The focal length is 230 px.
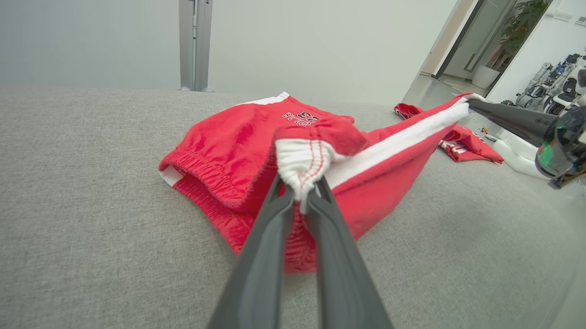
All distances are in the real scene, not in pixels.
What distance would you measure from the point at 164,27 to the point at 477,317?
75.6 cm

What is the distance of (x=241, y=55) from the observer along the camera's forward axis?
2.166ft

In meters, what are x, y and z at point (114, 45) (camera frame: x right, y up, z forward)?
(-0.427, 0.266, 0.514)

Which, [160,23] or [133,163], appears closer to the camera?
[133,163]

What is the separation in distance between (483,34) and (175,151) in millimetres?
5654

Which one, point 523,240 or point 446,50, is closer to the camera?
point 523,240

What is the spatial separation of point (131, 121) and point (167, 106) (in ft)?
0.20

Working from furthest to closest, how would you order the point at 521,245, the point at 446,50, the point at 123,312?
the point at 446,50, the point at 521,245, the point at 123,312

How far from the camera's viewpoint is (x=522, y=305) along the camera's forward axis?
212mm

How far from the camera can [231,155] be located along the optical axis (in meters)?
0.21

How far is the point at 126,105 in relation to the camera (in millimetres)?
279

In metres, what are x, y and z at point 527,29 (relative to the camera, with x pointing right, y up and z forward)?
(3.991, 2.196, 3.581)

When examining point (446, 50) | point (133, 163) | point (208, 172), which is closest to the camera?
point (208, 172)

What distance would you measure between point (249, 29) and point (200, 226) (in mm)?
616

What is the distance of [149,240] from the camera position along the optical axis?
0.16 m

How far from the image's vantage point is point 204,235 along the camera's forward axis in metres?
0.17

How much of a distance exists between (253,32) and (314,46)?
212mm

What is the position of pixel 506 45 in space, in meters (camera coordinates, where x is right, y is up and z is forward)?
(3.945, 2.083, 3.952)

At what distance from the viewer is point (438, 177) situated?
0.34m

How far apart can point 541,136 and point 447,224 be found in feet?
0.42

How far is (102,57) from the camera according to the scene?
51.7 centimetres

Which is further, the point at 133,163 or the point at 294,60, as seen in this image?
the point at 294,60

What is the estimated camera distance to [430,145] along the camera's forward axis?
0.629 feet
